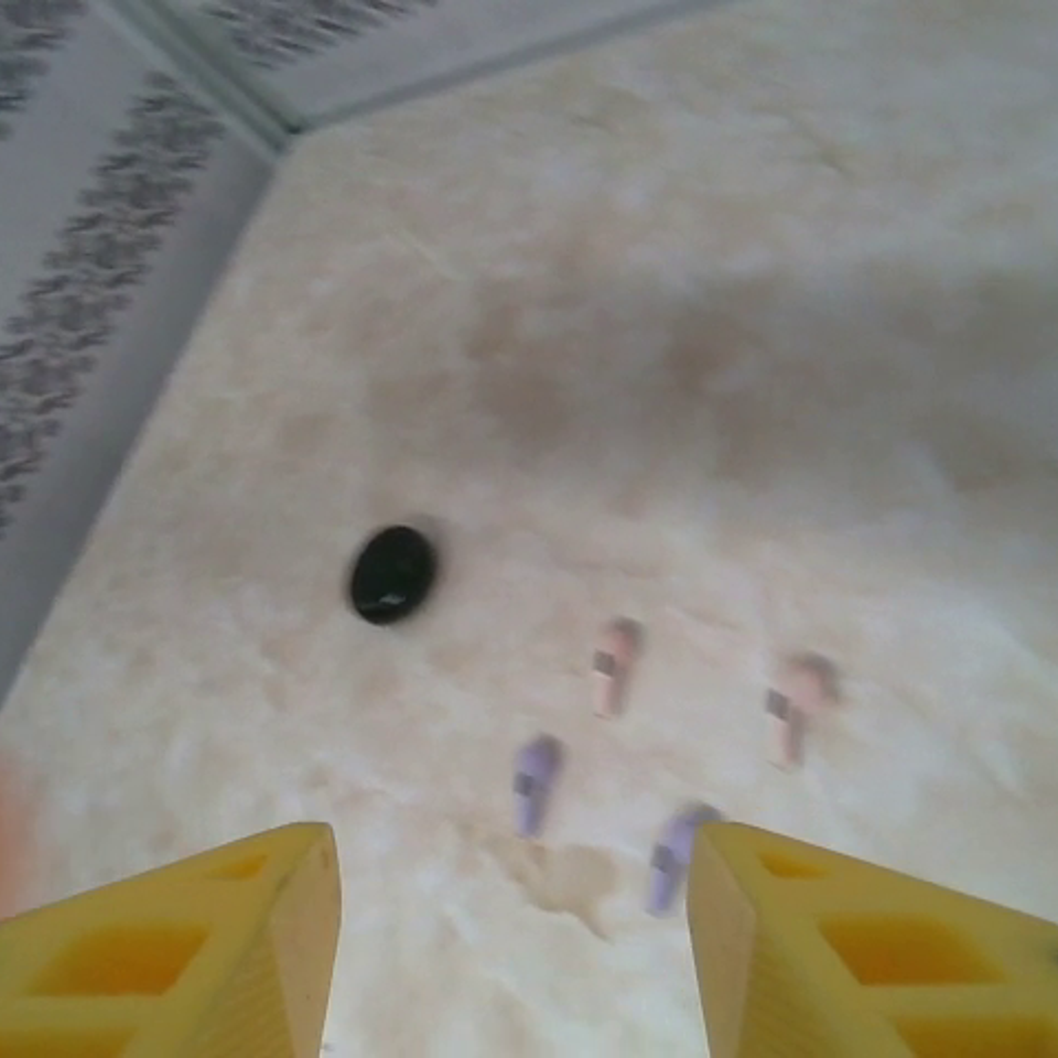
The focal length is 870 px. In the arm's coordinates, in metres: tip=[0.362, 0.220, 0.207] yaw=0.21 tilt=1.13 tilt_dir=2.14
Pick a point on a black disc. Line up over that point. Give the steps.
Black disc: pixel (393, 571)
Spot straight below the gripper: (958, 985)
Error right in the picture ~ -0.193 m
Error up in the picture ~ 0.181 m
Picture right, in the arm's axes = (cos(yaw), sin(yaw)) = (cos(0.21), sin(0.21)) = (0.978, 0.208)
Picture up, in the arm's axes = (-sin(yaw), cos(yaw)) = (-0.208, 0.978)
Move = error right * picture right + error up * picture up = -0.193 * (0.978, 0.208) + 0.181 * (-0.208, 0.978) = (-0.226, 0.137) m
Goal = tip + move = (0.362, 0.220) + (-0.226, 0.137) = (0.136, 0.357) m
Distance to move = sqrt((-0.226)**2 + 0.137**2) = 0.264 m
Lined up before moving (within 0.02 m)? 0.264 >= 0.02, so no
